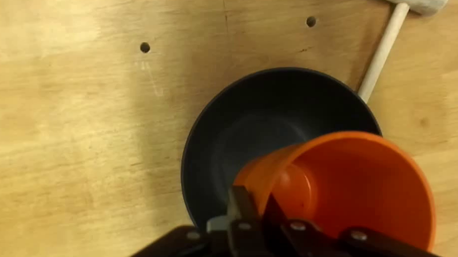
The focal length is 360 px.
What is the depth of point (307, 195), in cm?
23.5
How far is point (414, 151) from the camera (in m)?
0.374
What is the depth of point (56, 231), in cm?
38.3
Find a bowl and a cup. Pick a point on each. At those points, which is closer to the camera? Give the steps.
Bowl: pixel (264, 102), depth ≈ 34.3 cm
Cup: pixel (368, 191), depth ≈ 19.5 cm
Depths: 19.5 < 34.3
Closer: cup
